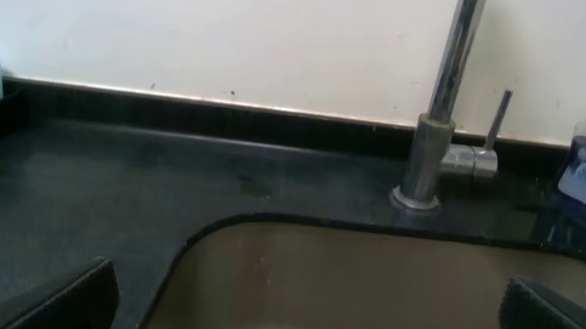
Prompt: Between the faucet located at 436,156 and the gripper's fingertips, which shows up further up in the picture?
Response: the faucet located at 436,156

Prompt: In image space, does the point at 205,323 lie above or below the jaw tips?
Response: below

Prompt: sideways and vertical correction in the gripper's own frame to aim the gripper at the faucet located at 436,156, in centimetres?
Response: 12.2 cm right, 12.1 cm down

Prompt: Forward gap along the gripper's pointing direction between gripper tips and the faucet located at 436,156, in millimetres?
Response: 277 mm

